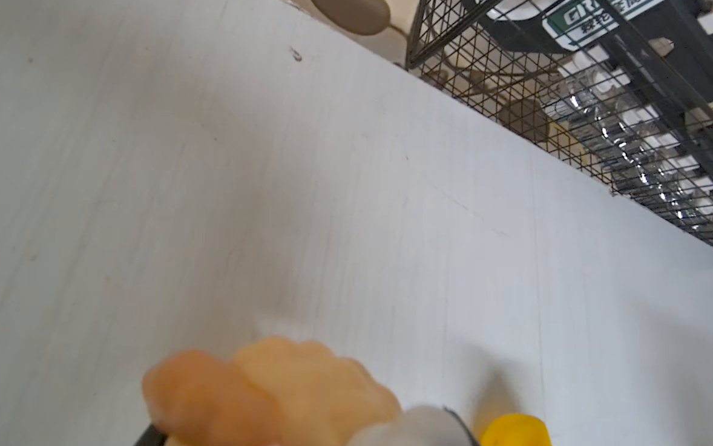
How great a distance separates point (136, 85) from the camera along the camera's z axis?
0.124 m

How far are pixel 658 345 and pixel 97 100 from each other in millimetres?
290

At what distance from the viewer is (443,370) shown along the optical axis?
0.534 ft

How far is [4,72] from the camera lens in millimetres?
104

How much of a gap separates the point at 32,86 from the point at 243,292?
86 mm

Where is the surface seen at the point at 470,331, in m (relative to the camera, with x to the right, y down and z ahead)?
(0.045, 0.041, 0.175)

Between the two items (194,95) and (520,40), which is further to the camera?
(520,40)

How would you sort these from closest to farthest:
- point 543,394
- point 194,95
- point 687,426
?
point 194,95, point 543,394, point 687,426

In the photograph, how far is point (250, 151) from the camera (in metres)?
0.141

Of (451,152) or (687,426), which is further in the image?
(687,426)

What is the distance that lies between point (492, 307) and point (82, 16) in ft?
0.615

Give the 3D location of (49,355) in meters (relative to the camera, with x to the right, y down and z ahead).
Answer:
(-0.079, 0.032, 0.097)

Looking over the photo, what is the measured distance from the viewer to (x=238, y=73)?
5.74 inches

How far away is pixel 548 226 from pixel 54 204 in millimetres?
216

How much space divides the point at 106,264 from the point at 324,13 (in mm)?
363

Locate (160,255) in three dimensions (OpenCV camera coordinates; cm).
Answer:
(-5.9, 0.9, 11.6)

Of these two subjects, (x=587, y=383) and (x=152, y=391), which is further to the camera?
(x=587, y=383)

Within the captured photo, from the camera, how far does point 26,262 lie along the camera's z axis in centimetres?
9.8

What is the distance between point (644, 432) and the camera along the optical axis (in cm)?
21.7

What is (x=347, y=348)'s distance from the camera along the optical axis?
14.3 cm

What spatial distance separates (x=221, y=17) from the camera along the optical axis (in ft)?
0.484

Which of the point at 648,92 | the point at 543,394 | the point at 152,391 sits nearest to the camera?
the point at 152,391

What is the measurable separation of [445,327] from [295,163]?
0.085 metres
